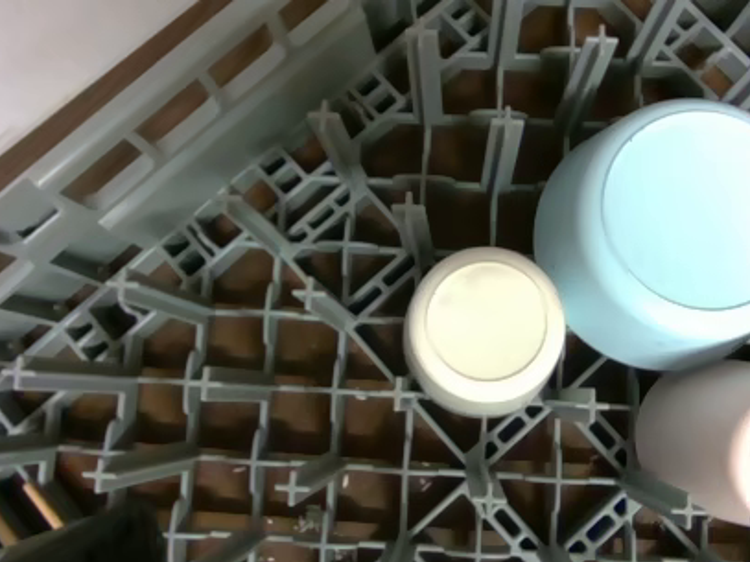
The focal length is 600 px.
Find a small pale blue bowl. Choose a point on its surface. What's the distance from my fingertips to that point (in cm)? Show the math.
Where the fingertips would meet: at (445, 548), depth ≈ 9.5 cm
Small pale blue bowl: at (679, 205), depth ≈ 23.2 cm
Ahead = object depth - fingertip depth = 23.2 - 9.5 = 13.7 cm
Right of the fingertips ≈ 9.1 cm
Down from the fingertips ≈ -8.3 cm
Distance = √(ahead² + right² + down²) = √(13.7² + 9.1² + (-8.3)²) = 18.4 cm
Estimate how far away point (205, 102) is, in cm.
27.7
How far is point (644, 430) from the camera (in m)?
0.288
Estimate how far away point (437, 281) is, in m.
0.223
